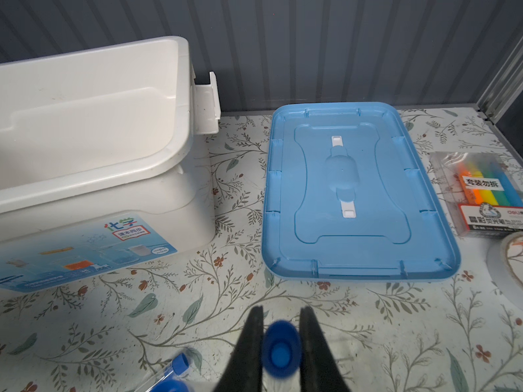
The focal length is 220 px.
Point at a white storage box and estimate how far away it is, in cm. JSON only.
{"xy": [108, 102], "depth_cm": 32.1}
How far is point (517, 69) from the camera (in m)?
0.419
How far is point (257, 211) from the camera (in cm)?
33.7
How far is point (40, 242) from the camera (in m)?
0.204
